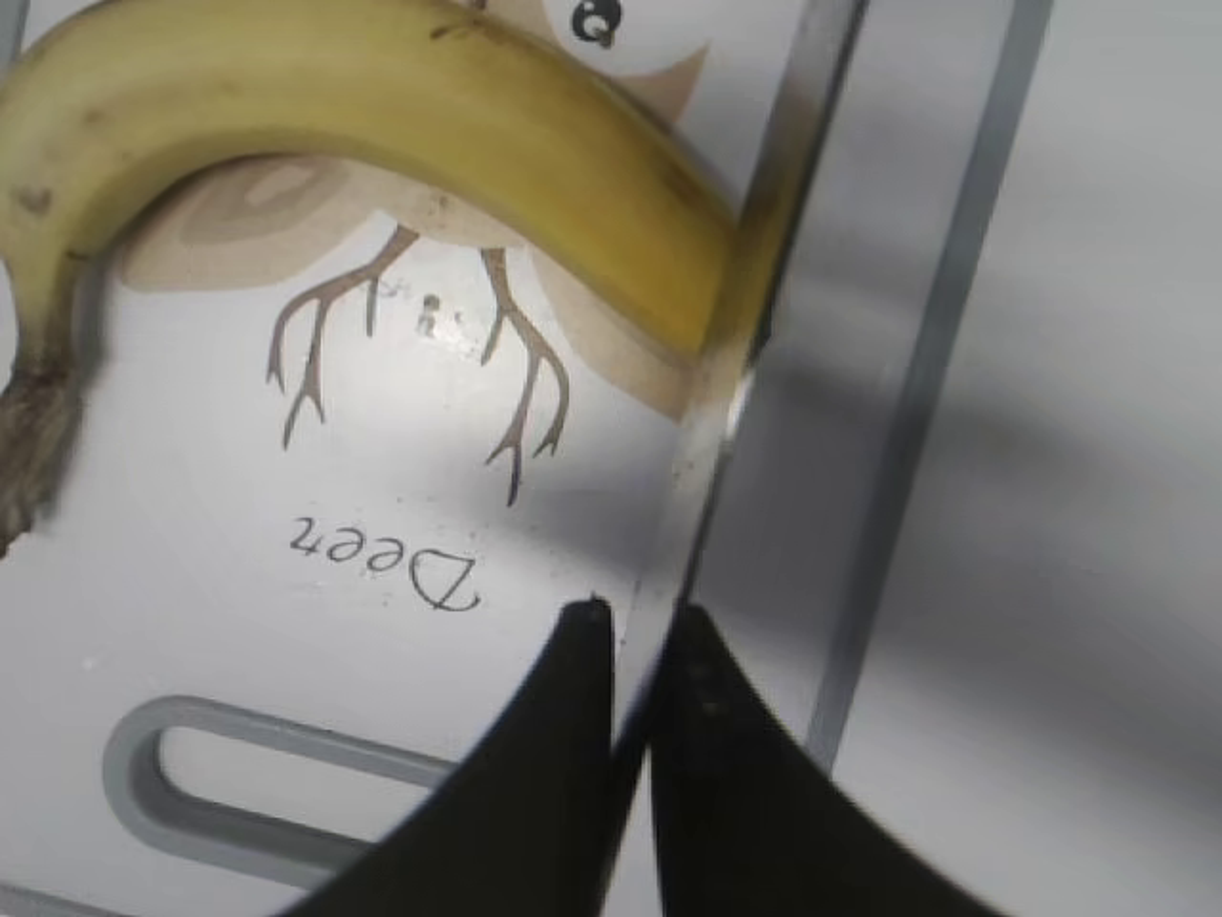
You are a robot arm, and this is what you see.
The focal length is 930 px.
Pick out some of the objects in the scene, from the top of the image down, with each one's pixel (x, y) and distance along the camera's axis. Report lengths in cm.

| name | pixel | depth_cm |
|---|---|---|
| yellow banana | [123, 102] | 18.0 |
| white cutting board | [371, 575] | 22.2 |
| white cutting board | [1037, 707] | 22.9 |

